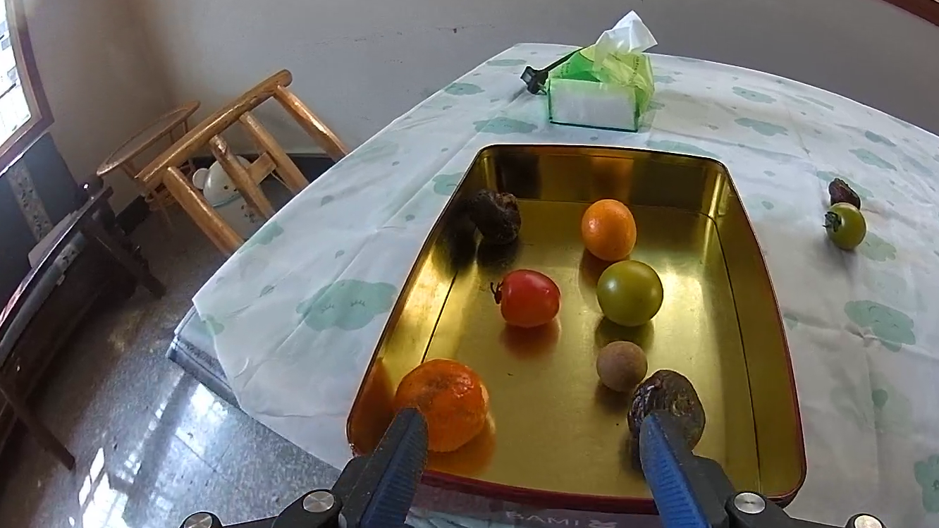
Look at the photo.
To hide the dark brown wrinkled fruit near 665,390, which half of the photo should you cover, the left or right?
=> right
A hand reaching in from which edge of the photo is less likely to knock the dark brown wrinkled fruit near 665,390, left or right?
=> left
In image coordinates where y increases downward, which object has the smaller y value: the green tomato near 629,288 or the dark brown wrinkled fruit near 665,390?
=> the green tomato
